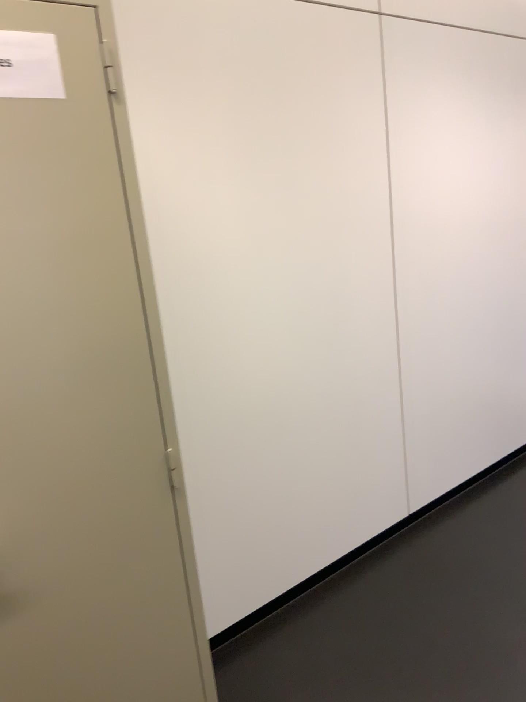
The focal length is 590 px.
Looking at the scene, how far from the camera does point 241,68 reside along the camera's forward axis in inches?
73.0

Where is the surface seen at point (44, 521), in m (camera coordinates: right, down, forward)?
(-0.41, 0.33, 1.10)

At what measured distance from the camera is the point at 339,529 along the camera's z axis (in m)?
2.40

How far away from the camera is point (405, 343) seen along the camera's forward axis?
99.6 inches

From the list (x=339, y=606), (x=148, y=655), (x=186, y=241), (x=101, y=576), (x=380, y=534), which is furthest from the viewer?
(x=380, y=534)

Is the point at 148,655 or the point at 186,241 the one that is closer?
the point at 148,655

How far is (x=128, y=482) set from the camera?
120cm

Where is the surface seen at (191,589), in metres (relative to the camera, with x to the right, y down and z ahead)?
(-0.16, 0.56, 1.34)

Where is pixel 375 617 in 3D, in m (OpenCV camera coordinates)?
(0.41, 0.98, 2.10)

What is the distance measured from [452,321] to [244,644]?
5.38 feet

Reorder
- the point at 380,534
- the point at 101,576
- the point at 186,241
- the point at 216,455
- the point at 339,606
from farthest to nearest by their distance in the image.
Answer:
1. the point at 380,534
2. the point at 339,606
3. the point at 216,455
4. the point at 186,241
5. the point at 101,576

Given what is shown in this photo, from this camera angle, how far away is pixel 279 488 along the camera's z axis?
2156 millimetres

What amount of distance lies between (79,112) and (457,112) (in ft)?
6.66

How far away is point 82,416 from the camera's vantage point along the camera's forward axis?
1.12 m

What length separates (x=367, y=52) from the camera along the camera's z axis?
2.19 meters

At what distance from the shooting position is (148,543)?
1243 mm

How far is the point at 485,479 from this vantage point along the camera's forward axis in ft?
9.96

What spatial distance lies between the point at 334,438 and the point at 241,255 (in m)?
0.85

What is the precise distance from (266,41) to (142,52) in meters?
0.48

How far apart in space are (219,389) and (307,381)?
0.40 m

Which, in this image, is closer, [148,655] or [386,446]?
[148,655]

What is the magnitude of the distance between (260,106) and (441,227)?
1081mm

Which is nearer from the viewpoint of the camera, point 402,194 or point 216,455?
point 216,455
